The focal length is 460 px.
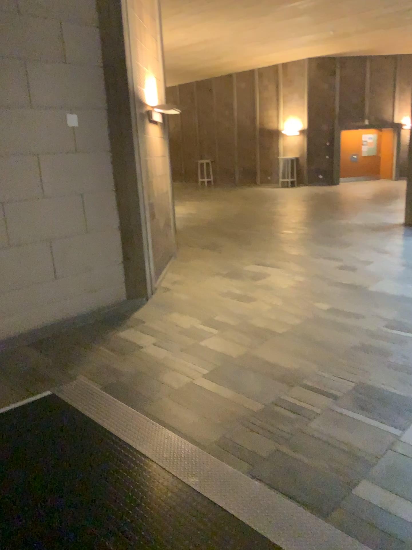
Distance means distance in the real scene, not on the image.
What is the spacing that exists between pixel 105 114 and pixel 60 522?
379 cm

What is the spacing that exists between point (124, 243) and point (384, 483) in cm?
354

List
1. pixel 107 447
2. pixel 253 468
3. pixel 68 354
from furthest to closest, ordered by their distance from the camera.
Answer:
pixel 68 354 → pixel 107 447 → pixel 253 468

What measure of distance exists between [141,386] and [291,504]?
1452 mm

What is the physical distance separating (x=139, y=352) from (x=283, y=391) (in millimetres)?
1302

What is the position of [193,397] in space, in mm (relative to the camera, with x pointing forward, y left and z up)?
(3080, 81, -868)

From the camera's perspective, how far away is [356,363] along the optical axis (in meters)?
3.44

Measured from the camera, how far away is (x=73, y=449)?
2.53 m

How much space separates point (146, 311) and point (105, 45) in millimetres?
2683

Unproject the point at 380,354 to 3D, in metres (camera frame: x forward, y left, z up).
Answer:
(3.56, -1.37, -0.67)

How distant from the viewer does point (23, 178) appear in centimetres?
411

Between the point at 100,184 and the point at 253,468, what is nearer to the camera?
the point at 253,468

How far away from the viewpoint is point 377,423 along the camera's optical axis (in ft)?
8.82

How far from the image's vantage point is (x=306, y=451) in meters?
2.47

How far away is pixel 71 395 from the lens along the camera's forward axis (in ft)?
10.4

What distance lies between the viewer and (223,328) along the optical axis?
4219mm

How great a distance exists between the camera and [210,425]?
2.75 metres

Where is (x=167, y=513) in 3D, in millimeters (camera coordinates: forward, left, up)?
(2057, 170, -1104)

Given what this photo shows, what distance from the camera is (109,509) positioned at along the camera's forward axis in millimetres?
2088

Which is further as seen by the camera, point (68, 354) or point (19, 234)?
point (19, 234)

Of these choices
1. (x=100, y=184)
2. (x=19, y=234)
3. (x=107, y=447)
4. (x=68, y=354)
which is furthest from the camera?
(x=100, y=184)

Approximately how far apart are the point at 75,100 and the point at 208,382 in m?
2.95

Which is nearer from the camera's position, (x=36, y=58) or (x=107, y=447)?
(x=107, y=447)
